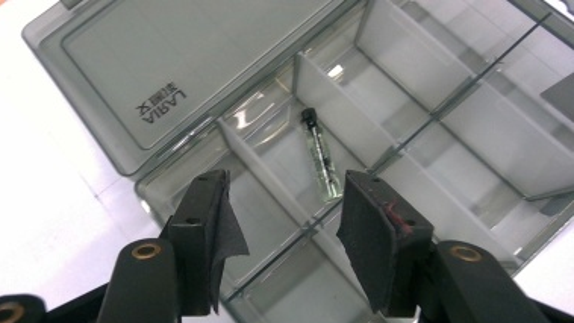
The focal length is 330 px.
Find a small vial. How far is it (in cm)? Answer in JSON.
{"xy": [324, 170], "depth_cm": 17.6}
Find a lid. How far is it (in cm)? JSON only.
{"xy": [144, 59], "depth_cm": 20.3}
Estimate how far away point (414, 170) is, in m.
0.139
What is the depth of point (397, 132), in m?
0.181
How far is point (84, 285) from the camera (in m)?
0.176
